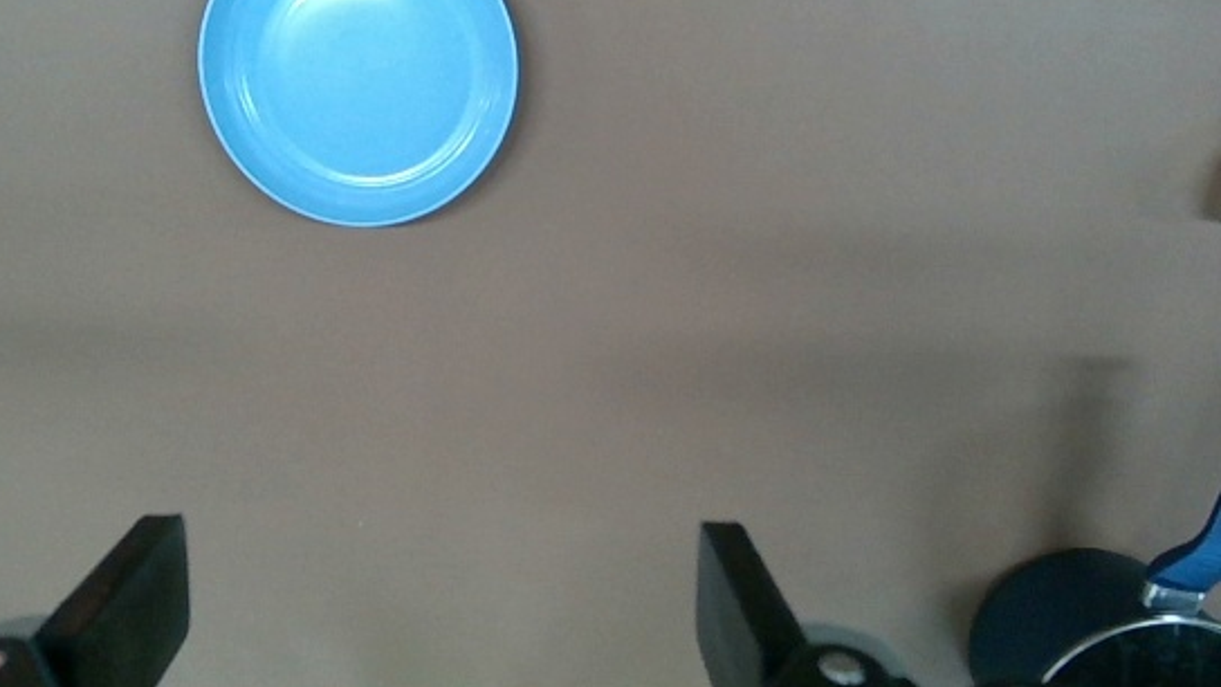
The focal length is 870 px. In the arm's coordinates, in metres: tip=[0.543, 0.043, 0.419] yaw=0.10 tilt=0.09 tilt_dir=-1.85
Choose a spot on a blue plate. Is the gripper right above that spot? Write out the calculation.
Blue plate: at (355, 41)
Going straight down, the gripper lands at: (506, 189)
Offset right in the picture ≈ -0.094 m
Offset up in the picture ≈ 0.098 m
Picture right, in the arm's axes = (cos(yaw), sin(yaw)) = (cos(0.10), sin(0.10)) = (0.995, 0.100)
Picture up, in the arm's axes = (-sin(yaw), cos(yaw)) = (-0.100, 0.995)
Move = offset right * picture right + offset up * picture up = -0.094 * (0.995, 0.100) + 0.098 * (-0.100, 0.995) = (-0.103, 0.088) m
Target = tip + move = (0.543, 0.043) + (-0.103, 0.088) = (0.440, 0.131) m
Length of the move = sqrt((-0.103)^2 + 0.088^2) = 0.135 m
Lined up (within 0.02 m)? 0.135 >= 0.02, so no
